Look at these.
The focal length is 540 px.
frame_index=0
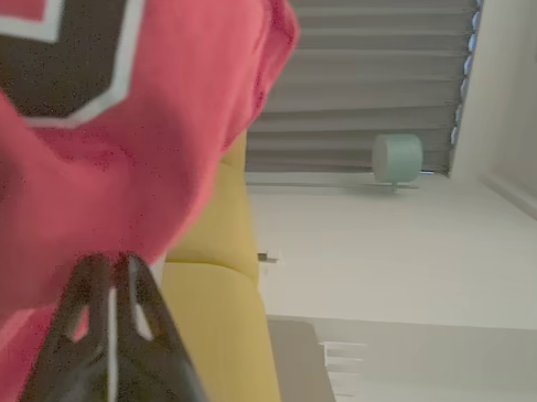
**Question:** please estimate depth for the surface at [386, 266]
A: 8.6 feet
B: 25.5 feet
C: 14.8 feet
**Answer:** A

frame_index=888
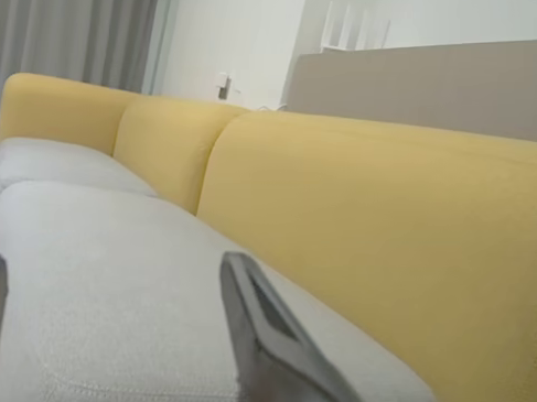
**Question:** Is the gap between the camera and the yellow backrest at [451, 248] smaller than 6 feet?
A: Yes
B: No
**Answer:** A

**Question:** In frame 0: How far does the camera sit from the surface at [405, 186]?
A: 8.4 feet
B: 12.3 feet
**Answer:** B

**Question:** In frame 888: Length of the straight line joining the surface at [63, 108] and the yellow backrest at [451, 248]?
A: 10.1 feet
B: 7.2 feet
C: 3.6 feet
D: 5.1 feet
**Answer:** B

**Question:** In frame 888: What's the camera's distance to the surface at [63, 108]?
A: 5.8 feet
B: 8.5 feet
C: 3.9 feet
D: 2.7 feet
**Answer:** B

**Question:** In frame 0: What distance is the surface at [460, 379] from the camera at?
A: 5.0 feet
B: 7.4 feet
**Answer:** B

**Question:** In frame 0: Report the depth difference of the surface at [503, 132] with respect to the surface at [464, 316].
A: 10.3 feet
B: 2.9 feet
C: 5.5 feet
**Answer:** C

